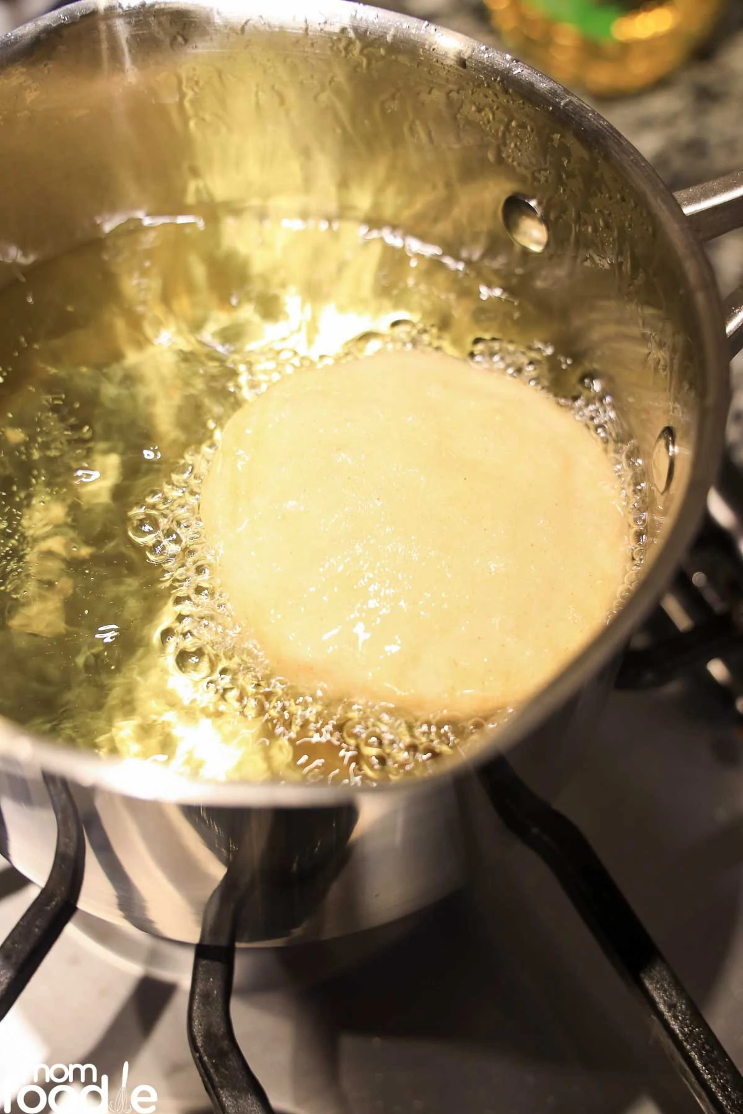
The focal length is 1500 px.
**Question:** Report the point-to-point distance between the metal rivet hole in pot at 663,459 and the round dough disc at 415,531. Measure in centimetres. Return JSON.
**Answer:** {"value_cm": 6.0}

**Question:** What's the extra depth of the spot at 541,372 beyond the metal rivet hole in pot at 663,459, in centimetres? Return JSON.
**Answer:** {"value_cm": 5.6}

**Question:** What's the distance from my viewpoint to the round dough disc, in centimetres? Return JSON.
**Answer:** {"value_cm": 34.2}

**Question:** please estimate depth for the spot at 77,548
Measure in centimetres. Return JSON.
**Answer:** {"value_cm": 36.9}

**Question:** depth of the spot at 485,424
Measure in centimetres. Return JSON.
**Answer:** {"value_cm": 36.0}

